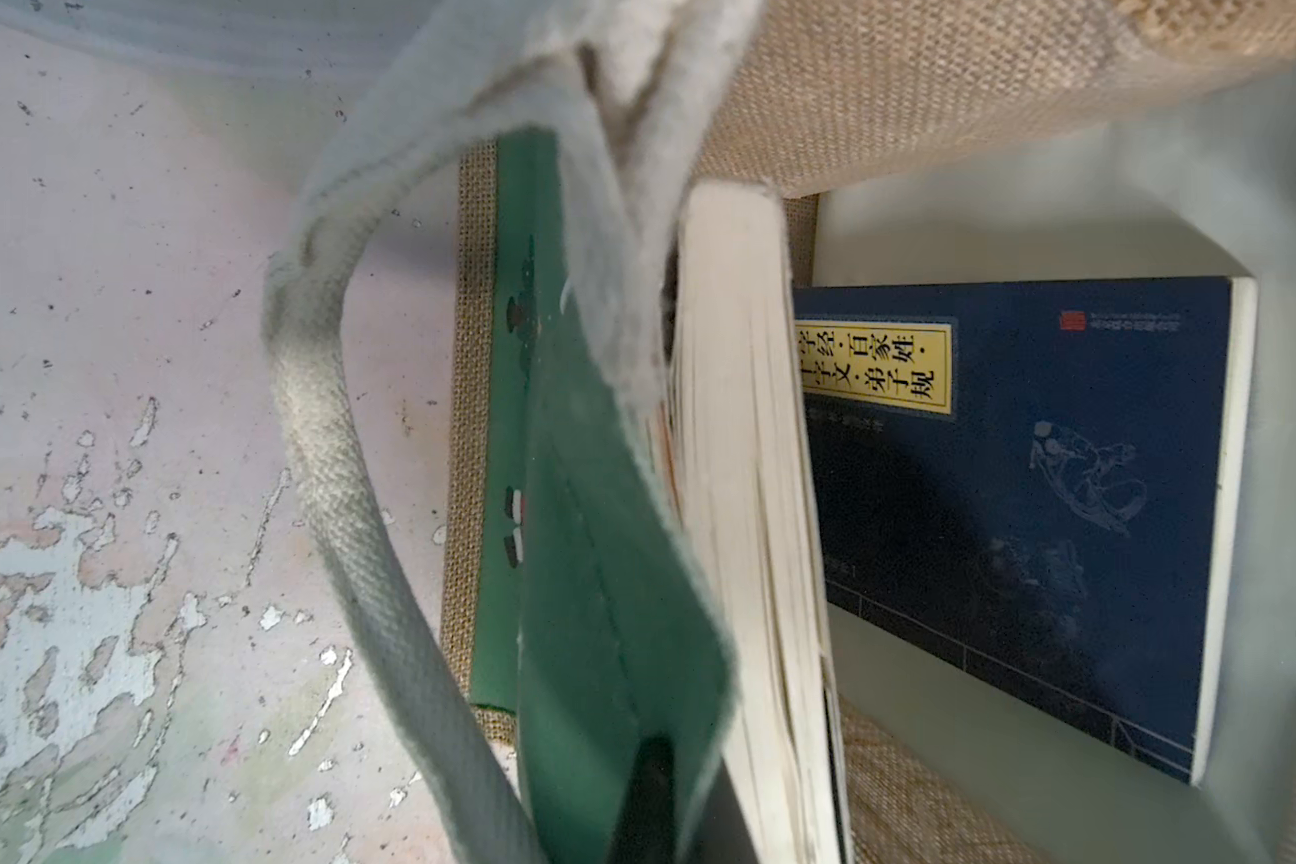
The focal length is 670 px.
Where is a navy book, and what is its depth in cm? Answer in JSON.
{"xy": [1022, 418], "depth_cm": 18.5}
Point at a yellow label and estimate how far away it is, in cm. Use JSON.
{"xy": [862, 360], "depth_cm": 22.2}
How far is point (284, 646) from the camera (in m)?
0.250
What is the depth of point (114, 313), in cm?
22.0
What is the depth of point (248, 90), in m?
0.230
